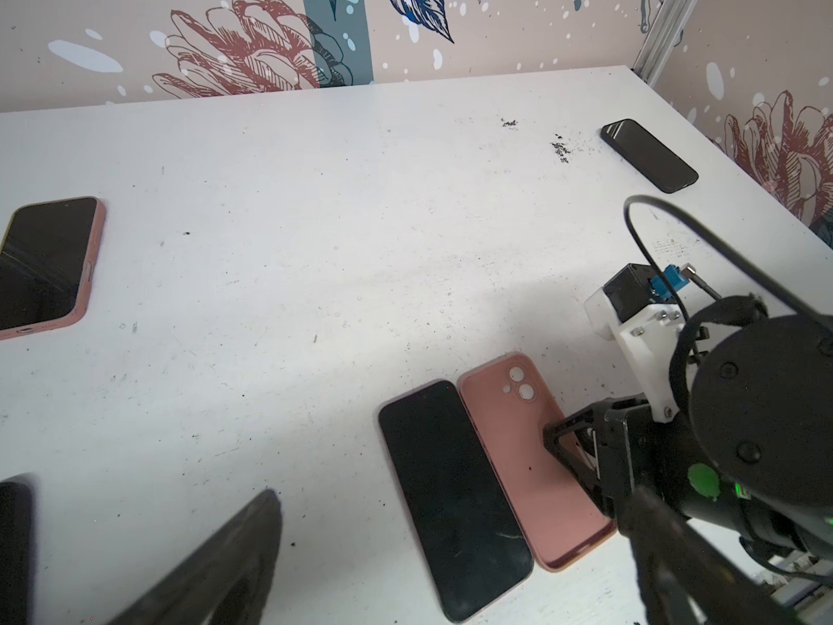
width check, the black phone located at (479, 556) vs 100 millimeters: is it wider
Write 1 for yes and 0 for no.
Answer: 0
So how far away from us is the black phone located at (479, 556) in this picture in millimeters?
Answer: ~251 millimeters
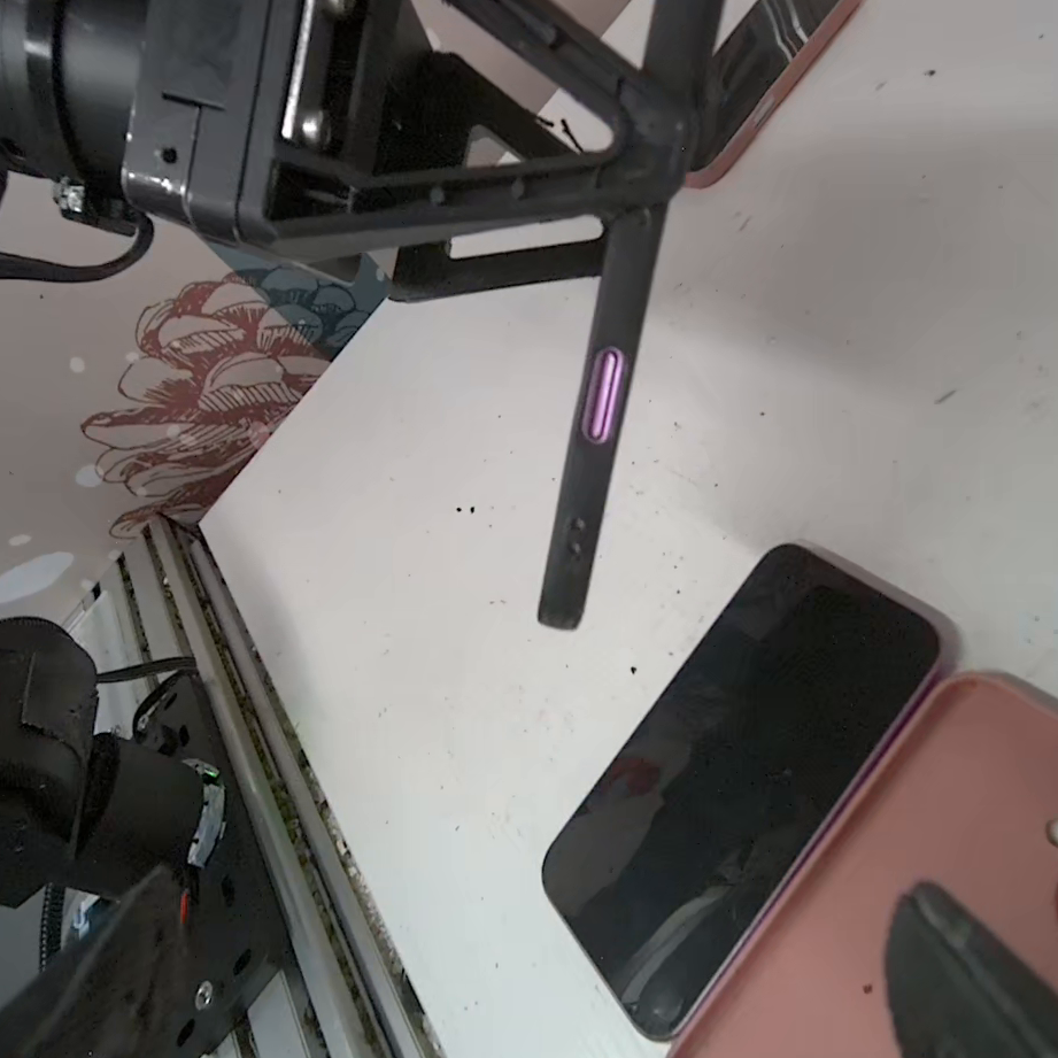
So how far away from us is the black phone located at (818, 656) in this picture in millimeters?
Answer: ~256 millimeters
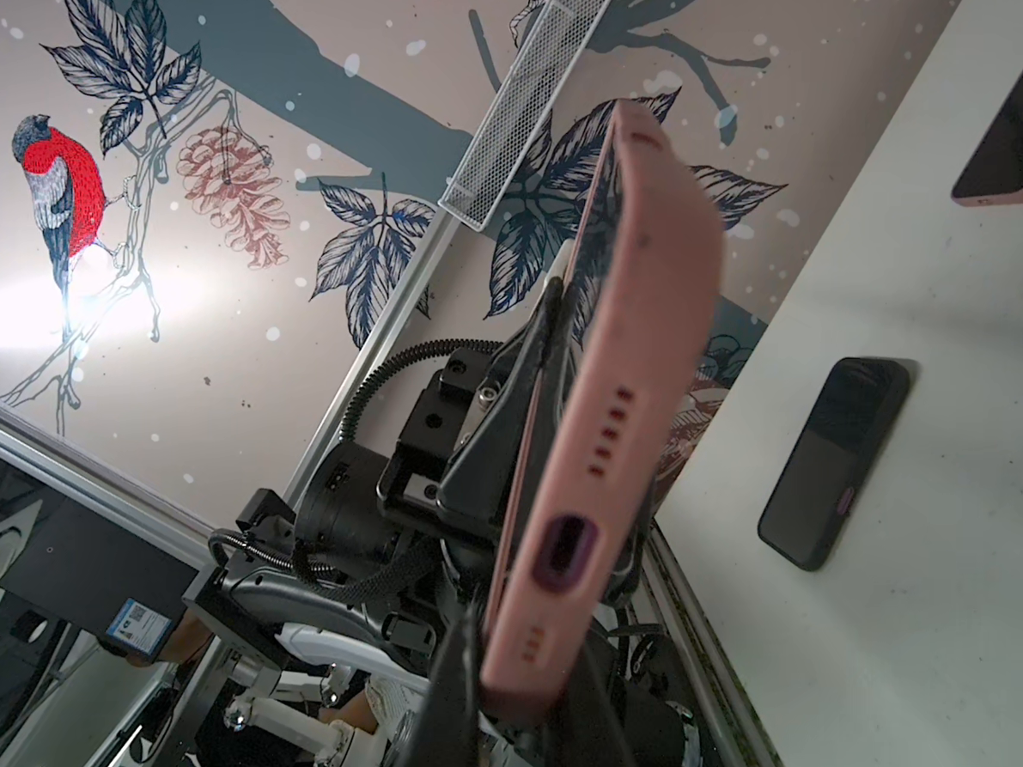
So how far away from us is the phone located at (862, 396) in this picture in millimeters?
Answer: ~417 millimeters
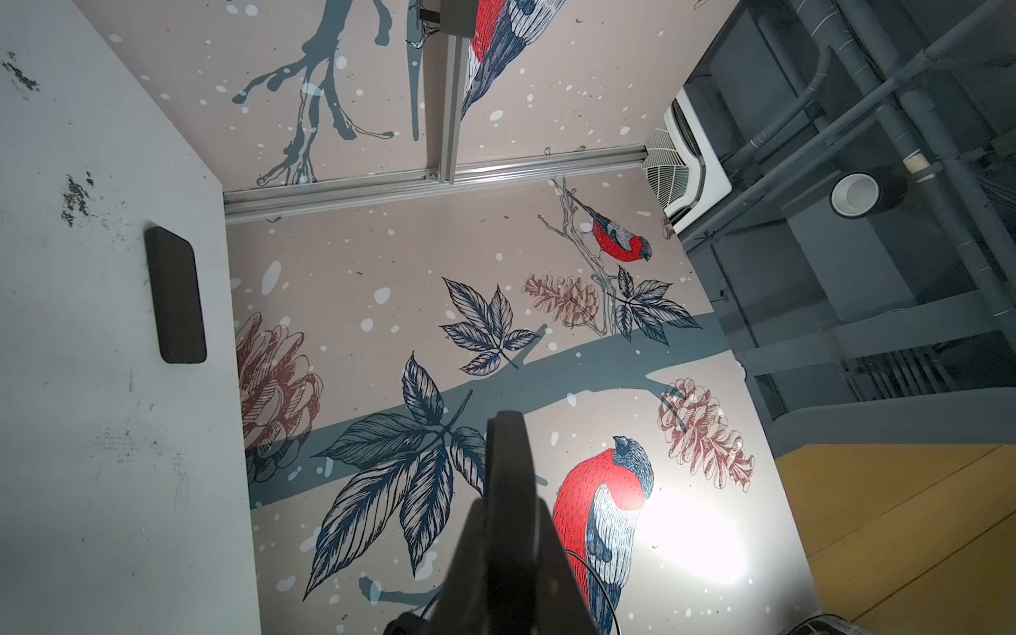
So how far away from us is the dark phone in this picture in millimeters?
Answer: ~430 millimeters
